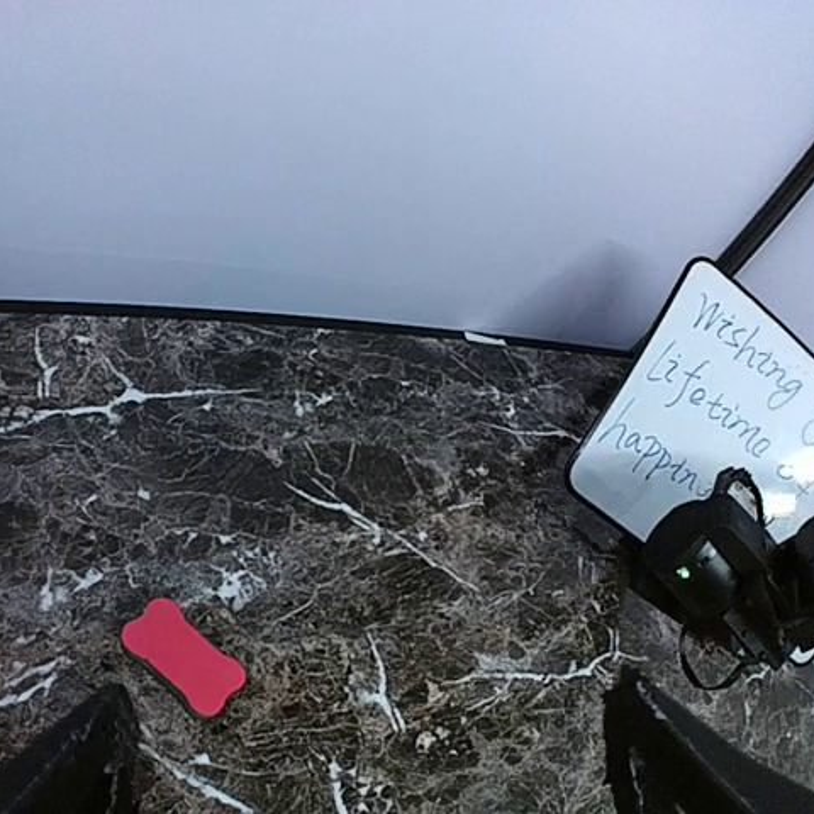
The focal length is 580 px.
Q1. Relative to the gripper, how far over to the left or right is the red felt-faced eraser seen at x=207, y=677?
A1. Left 8.7 cm

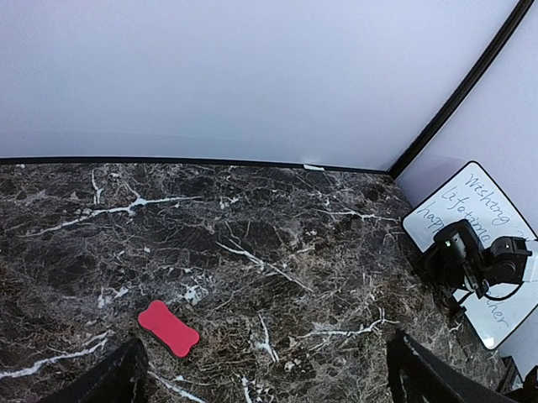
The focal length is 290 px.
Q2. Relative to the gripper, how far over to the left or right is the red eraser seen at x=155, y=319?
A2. Left 12.4 cm

